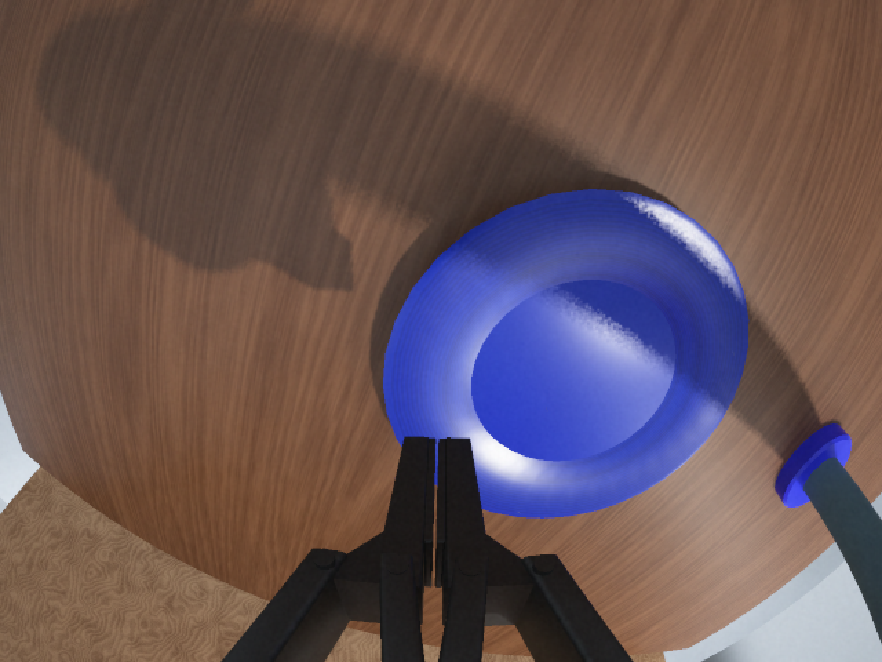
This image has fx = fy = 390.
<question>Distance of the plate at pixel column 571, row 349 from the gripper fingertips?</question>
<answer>107 millimetres.</answer>
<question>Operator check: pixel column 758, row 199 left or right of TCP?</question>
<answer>Right.</answer>
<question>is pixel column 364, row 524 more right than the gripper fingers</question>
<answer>No.</answer>
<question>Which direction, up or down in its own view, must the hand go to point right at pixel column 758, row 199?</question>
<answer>Up.</answer>
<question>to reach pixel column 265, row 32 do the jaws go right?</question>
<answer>No.</answer>
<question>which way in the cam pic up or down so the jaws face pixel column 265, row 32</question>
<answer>Up.</answer>
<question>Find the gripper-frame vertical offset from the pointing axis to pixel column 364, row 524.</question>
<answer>164 millimetres down.</answer>
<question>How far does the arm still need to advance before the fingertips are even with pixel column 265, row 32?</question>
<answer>90 millimetres.</answer>
